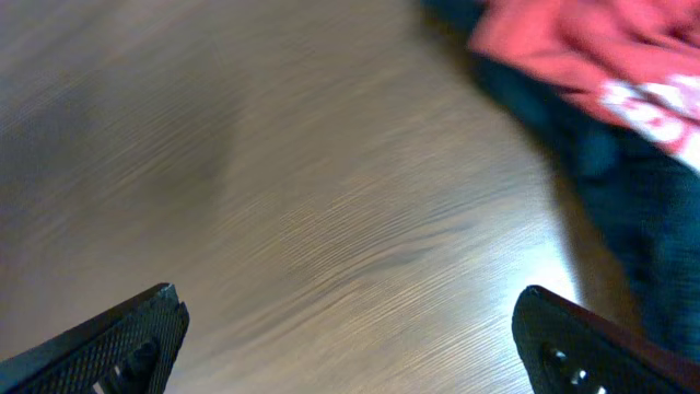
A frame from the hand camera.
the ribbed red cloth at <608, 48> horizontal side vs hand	right
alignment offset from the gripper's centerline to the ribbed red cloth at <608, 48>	right by 155 millimetres / up by 64 millimetres
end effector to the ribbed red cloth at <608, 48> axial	156 millimetres
